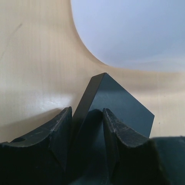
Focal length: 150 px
How much more must the gripper move forward for its fingers to be level with the switch at pixel <121, 102>?
Around 15 millimetres.
Would the tool's pointing direction hit within 20 millimetres of the switch at pixel <121, 102>?
No.
